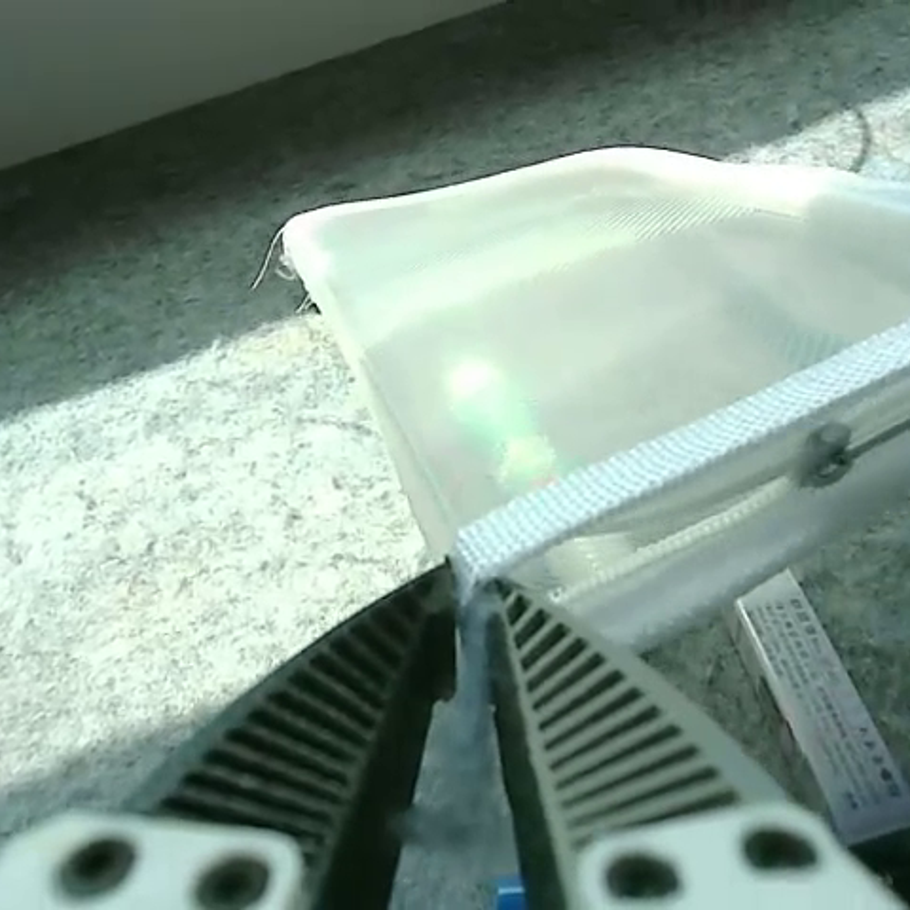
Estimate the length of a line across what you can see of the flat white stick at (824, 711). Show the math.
Actual span ≈ 1.7 cm
Edge pixels: (790, 729), (857, 694)
Span in the image = √((857 - 790)² + (729 - 694)²) = 76 px
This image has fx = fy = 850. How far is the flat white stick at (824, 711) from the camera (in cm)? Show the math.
Distance from the camera = focal length × actual span / span in the image = 850 × 1.7 / 76 = 19.0 cm
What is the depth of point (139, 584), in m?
0.238
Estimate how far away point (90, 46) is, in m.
0.375
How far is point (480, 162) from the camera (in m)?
0.358
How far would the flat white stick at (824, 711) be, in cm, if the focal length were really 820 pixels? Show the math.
Distance from the camera = focal length × actual span / span in the image = 820 × 1.7 / 76 = 18.3 cm
